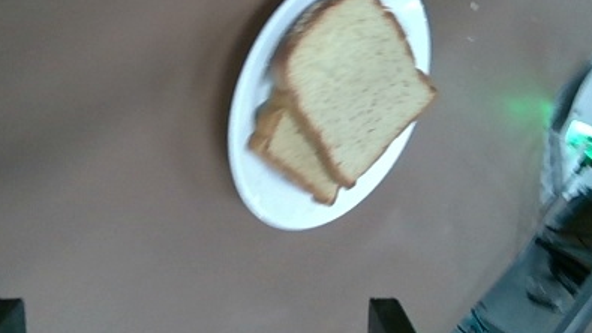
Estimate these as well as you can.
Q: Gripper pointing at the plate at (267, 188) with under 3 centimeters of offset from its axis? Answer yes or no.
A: No.
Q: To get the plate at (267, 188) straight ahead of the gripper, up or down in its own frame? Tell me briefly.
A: It's down in the gripper's frame.
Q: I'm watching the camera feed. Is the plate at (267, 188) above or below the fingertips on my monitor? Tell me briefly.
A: The plate at (267, 188) appears above the fingertips in the photo.
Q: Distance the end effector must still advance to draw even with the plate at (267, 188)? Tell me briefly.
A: Still 30.8 centimeters.
